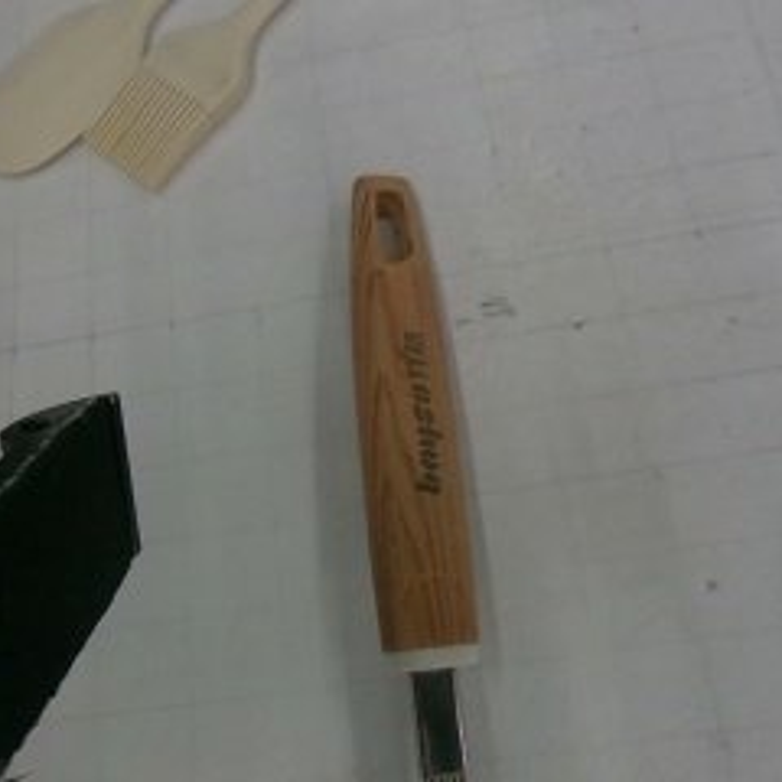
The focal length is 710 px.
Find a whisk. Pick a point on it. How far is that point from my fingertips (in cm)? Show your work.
Where the fingertips would meet: pixel (446, 431), depth ≈ 11.2 cm
Whisk: pixel (412, 441), depth ≈ 15.7 cm
Forward = object depth - fingertip depth = 15.7 - 11.2 = 4.5 cm
Right of the fingertips ≈ -0.4 cm
Down from the fingertips ≈ 0.5 cm
Distance = √(forward² + right² + down²) = √(4.5² + (-0.4)² + 0.5²) = 4.5 cm
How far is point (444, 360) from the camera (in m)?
0.169
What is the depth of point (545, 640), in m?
0.162
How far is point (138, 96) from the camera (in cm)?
21.5
